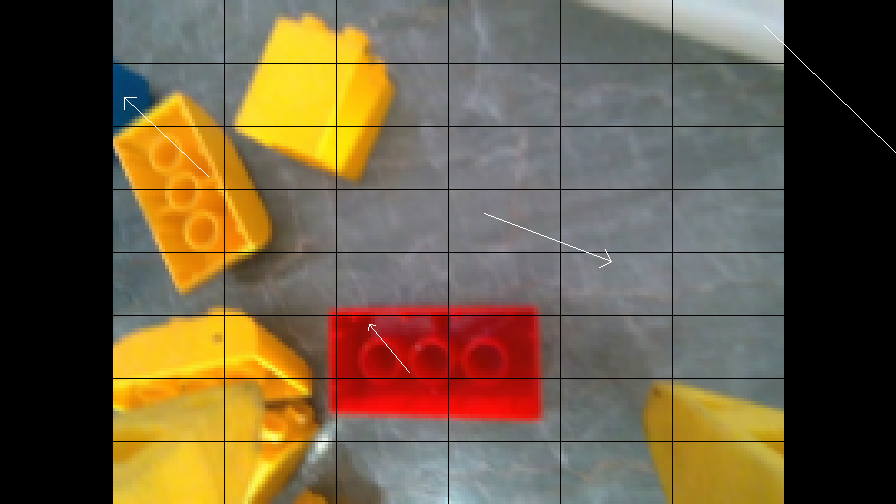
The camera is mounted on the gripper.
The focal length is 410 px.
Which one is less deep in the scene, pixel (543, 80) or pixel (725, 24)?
pixel (725, 24)

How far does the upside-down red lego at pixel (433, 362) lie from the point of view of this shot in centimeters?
12.5

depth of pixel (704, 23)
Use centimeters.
10.7

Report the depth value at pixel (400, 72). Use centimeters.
15.4

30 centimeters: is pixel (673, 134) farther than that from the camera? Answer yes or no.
No.

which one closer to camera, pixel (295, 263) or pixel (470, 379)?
pixel (470, 379)

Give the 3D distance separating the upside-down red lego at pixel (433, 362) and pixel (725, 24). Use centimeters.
12.2

